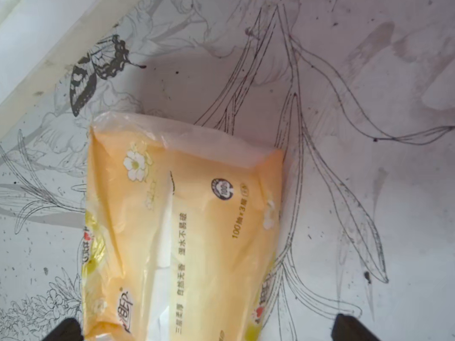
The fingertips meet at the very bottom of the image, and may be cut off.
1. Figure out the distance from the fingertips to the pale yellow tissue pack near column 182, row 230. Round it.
Around 5 cm.
